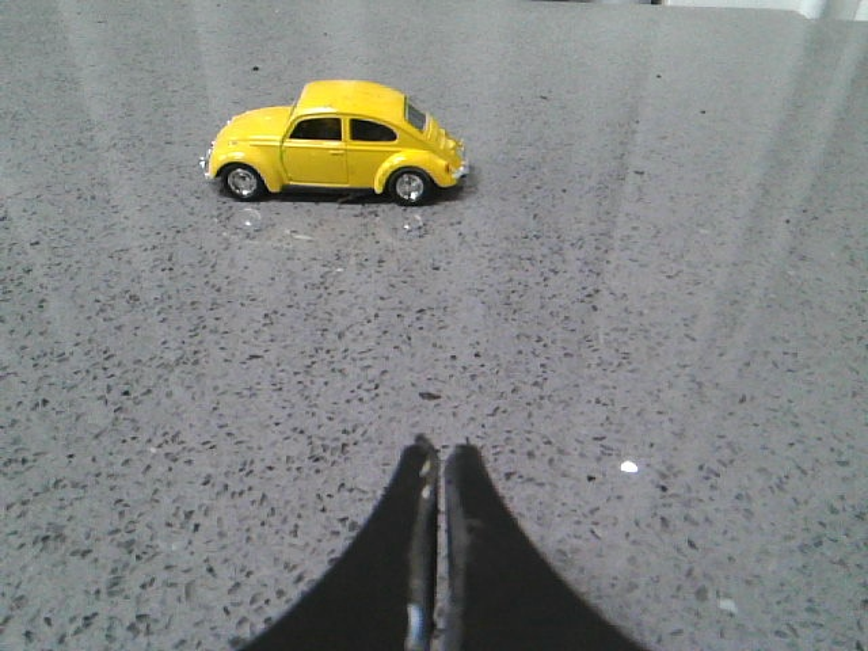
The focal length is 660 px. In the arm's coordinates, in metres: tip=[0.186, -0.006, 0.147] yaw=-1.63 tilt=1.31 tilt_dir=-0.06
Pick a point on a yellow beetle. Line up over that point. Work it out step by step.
Yellow beetle: at (350, 134)
Where the gripper would land: (445, 614)
Gap right in the image ≈ -0.032 m
Gap up in the image ≈ 0.181 m
Image right, in the arm's axes = (cos(yaw), sin(yaw)) = (cos(-1.63), sin(-1.63)) = (-0.059, -0.998)
Image up, in the arm's axes = (-sin(yaw), cos(yaw)) = (0.998, -0.059)
Move = gap right * image right + gap up * image up = -0.032 * (-0.059, -0.998) + 0.181 * (0.998, -0.059) = (0.183, 0.021) m
New position = tip + move = (0.186, -0.006) + (0.183, 0.021) = (0.369, 0.015) m
Distance to move = sqrt(0.183^2 + 0.021^2) = 0.184 m
Already lined up (within 0.02 m)? 0.184 >= 0.02, so no
